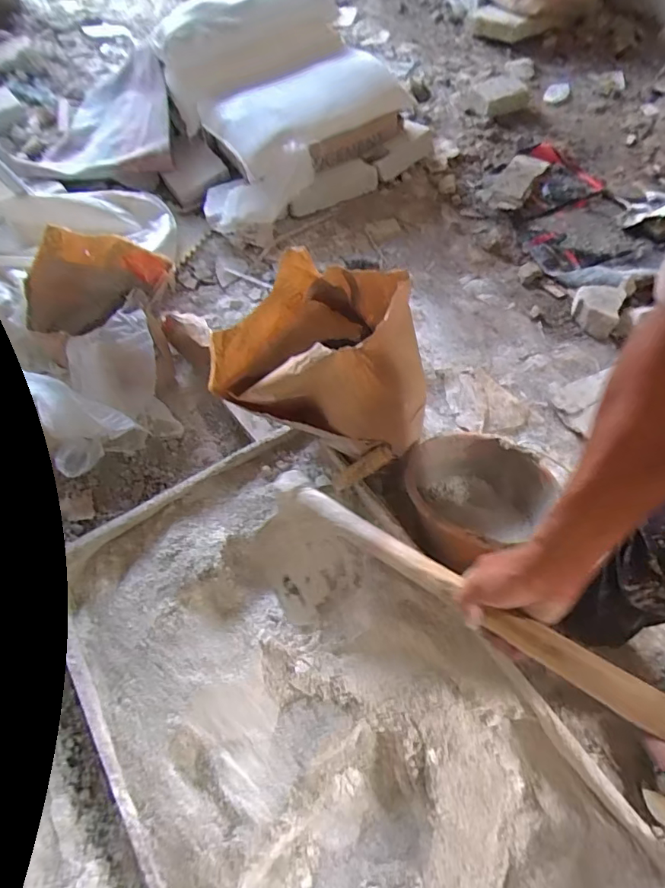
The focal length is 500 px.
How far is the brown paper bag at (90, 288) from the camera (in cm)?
126.1
